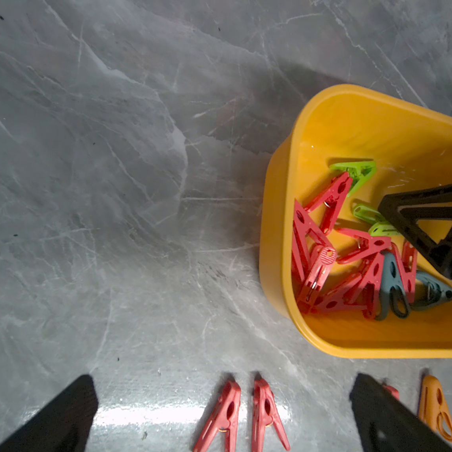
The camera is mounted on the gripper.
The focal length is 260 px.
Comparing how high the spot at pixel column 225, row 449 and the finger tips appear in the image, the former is lower.
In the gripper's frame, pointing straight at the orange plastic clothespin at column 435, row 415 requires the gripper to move down.
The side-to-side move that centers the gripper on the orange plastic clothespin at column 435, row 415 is 196 millimeters right.
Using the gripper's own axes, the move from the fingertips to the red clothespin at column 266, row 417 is 28 millimeters right, 118 millimeters down and 60 millimeters forward.
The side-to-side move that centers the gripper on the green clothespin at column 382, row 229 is 140 millimeters right.
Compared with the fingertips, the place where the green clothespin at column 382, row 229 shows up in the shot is higher.
